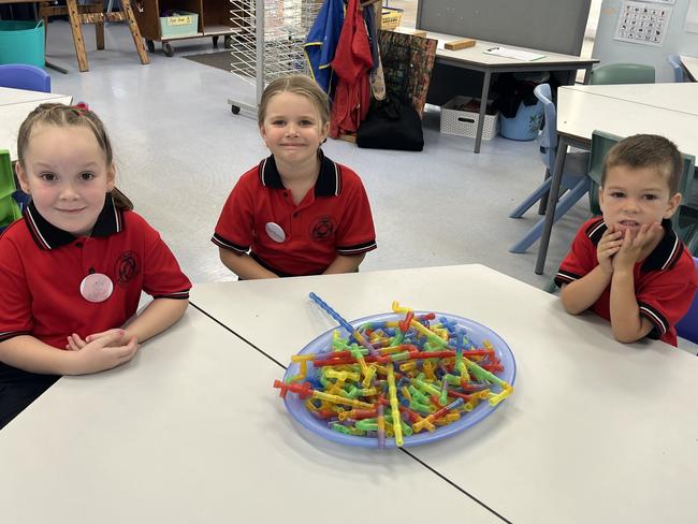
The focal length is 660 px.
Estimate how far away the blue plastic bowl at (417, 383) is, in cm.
101.7
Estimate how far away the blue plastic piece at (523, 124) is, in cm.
470.3
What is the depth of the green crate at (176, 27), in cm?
668.4
